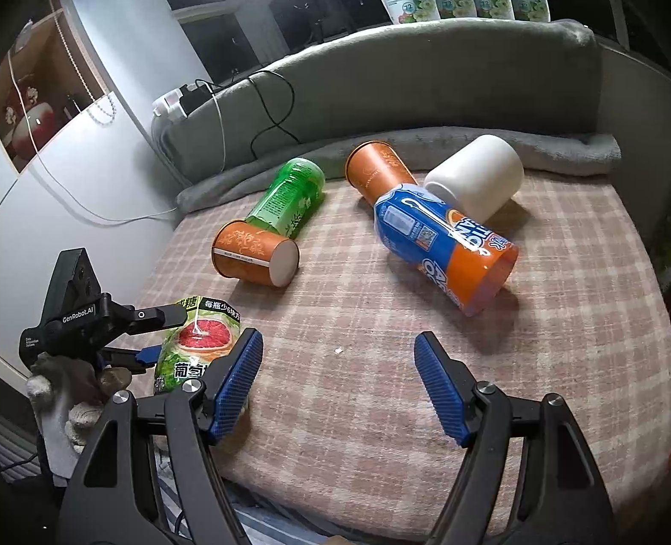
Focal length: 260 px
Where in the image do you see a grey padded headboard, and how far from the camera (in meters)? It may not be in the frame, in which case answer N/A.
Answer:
(420,83), 0.26 meters
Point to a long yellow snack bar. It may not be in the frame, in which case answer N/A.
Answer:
N/A
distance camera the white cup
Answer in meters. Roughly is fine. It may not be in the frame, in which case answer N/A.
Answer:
0.19
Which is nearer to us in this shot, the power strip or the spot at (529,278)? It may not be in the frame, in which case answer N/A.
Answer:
spot at (529,278)
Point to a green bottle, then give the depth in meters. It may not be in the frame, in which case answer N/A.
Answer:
(288,200), 0.30 meters
